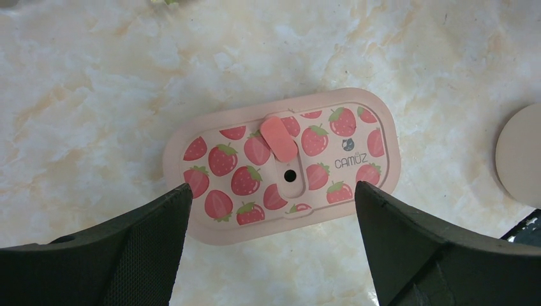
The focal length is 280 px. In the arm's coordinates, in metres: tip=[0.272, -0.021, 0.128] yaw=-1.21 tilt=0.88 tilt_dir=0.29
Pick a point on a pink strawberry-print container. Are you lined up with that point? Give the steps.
Pink strawberry-print container: at (261, 197)
Where the gripper would land if it went straight down: (268, 178)
Offset right in the image ≈ -0.006 m
Offset up in the image ≈ -0.015 m
Image right, in the arm's axes = (cos(yaw), sin(yaw)) = (cos(-1.21), sin(-1.21)) = (0.353, -0.936)
Image up, in the arm's axes = (-sin(yaw), cos(yaw)) = (0.936, 0.353)
Move = offset right · image right + offset up · image up = -0.006 · (0.353, -0.936) + (-0.015) · (0.936, 0.353) = (-0.016, 0.000) m
New position = tip + move = (0.272, -0.021) + (-0.016, 0.000) = (0.256, -0.021) m
Distance to move = √((-0.016)² + 0.000²) = 0.016 m
Lined up (within 0.02 m)? 0.016 < 0.02, so yes
